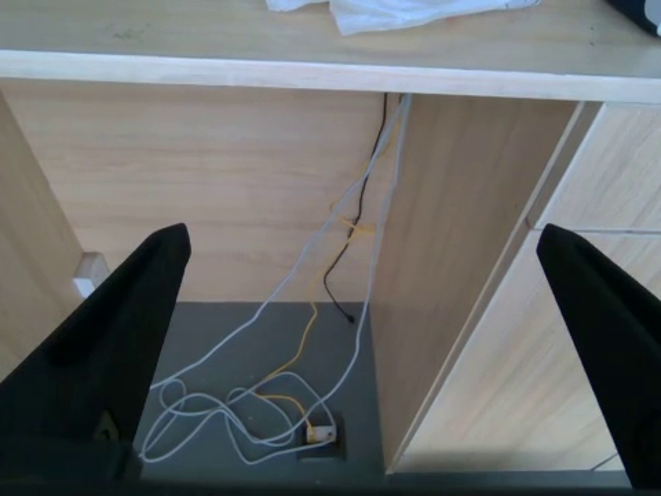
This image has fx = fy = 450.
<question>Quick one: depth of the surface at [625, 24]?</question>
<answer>~377 mm</answer>
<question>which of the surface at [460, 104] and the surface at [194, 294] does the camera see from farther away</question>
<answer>The surface at [194, 294]</answer>
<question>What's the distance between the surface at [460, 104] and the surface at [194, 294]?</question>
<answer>~943 mm</answer>
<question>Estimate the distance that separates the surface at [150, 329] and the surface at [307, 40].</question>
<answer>~269 mm</answer>
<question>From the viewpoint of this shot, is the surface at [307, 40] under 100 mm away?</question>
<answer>No</answer>
